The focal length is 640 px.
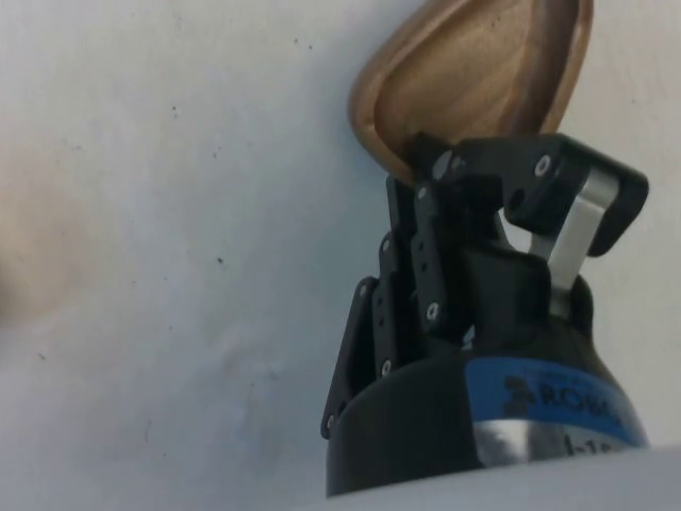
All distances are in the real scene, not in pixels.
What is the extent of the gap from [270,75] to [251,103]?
0.016m

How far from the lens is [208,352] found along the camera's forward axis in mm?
374

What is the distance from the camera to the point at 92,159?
300mm

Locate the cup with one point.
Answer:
(479, 76)

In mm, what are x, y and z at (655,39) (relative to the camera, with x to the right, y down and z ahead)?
(131, -95, 272)

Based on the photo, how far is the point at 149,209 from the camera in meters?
0.316

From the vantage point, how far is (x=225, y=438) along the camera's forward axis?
0.417 m

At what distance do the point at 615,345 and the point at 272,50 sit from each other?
0.829 ft

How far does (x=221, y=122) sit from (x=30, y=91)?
0.082 m

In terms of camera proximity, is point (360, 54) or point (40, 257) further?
point (40, 257)

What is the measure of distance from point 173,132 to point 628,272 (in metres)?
0.241

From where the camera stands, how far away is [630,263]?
341 millimetres

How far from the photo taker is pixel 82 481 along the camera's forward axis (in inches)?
17.31

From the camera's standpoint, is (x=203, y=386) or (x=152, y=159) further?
(x=203, y=386)

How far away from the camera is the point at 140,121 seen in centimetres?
29.0

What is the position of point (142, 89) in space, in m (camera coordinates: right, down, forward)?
(-0.087, -0.076, 0.281)

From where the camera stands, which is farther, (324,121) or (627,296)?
(627,296)

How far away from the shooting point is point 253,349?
373 mm
